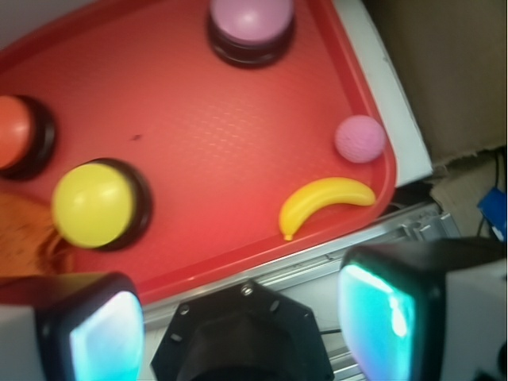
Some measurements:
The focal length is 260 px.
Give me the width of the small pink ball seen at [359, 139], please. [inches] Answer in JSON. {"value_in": 1.7}
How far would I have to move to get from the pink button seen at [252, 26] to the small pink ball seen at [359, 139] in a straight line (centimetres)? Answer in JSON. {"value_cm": 13.3}
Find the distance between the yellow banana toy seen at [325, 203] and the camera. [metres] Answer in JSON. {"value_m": 0.228}
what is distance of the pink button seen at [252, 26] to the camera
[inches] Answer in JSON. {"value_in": 8.6}
